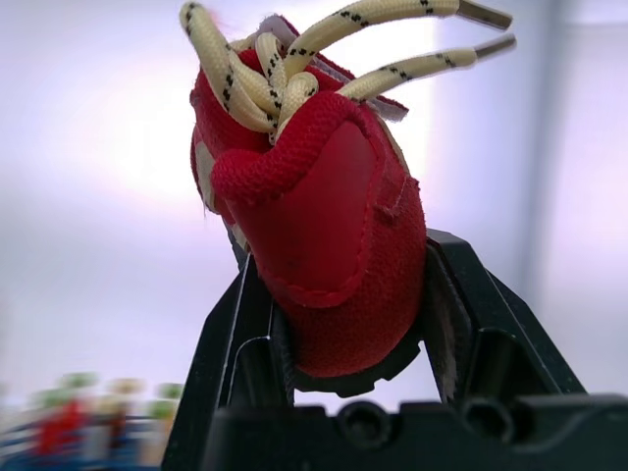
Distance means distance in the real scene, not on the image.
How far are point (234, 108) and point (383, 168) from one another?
0.029m

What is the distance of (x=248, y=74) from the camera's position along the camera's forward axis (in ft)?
0.223

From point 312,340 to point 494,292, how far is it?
0.035 meters

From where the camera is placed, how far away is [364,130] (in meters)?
0.069

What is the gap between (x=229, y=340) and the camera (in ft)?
0.218

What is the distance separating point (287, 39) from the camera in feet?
0.251

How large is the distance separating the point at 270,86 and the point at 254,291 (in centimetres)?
3.9

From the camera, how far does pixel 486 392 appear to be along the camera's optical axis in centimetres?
6.7

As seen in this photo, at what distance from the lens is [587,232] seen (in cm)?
79.4

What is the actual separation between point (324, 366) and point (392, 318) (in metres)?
0.017

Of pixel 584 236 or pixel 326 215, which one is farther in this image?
pixel 584 236

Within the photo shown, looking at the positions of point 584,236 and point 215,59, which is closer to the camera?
point 215,59

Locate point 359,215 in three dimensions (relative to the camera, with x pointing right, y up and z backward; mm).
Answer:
(8, 4, -67)

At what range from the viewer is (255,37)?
77 mm

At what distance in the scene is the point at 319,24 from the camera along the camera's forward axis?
0.073 meters

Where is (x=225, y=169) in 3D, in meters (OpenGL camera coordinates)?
(-0.015, 0.011, -0.061)

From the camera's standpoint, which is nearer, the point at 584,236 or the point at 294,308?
the point at 294,308

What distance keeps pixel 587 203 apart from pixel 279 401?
0.927m

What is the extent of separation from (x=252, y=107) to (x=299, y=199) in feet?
0.068

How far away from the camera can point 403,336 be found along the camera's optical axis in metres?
0.082

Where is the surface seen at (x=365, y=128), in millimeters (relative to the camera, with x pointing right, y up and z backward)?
(9, 20, -69)
